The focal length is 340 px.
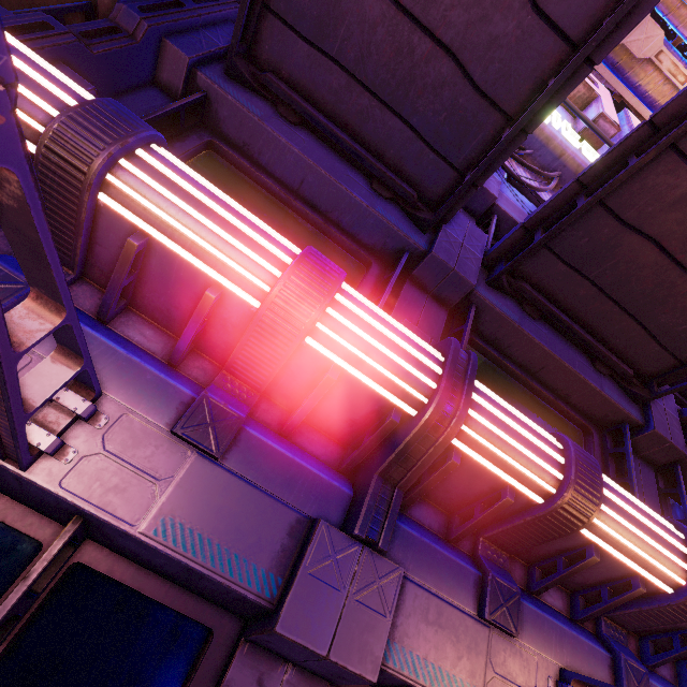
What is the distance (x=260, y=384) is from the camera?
10.2ft

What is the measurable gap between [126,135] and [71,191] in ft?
1.85

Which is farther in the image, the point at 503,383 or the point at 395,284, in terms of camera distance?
the point at 503,383

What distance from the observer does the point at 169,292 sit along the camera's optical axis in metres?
2.88

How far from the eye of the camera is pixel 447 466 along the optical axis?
3084 millimetres

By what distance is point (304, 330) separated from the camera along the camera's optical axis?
8.86 ft

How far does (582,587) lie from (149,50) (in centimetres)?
827

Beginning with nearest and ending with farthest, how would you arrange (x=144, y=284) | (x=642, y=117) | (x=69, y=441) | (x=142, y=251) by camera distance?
1. (x=69, y=441)
2. (x=142, y=251)
3. (x=144, y=284)
4. (x=642, y=117)

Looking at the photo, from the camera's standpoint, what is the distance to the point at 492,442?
3.08 metres

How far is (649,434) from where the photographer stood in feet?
19.6

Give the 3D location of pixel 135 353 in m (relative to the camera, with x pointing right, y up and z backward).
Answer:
(-1.70, -0.08, -2.81)

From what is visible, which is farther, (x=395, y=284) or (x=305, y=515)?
(x=395, y=284)

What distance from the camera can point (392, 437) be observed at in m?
3.12

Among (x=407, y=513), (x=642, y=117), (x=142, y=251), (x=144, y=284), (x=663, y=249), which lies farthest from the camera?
(x=642, y=117)

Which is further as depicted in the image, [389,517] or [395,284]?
[395,284]

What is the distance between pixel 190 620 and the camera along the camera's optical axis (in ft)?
9.11

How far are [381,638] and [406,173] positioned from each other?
560 cm

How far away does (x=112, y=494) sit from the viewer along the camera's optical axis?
7.66 ft

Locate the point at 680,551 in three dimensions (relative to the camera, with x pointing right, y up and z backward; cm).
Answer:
(348, -215, -355)

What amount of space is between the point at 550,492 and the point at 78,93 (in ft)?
16.9

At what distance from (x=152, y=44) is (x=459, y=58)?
3870mm

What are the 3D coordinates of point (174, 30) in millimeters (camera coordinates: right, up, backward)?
(-2228, 4124, -4527)

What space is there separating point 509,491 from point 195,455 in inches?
110
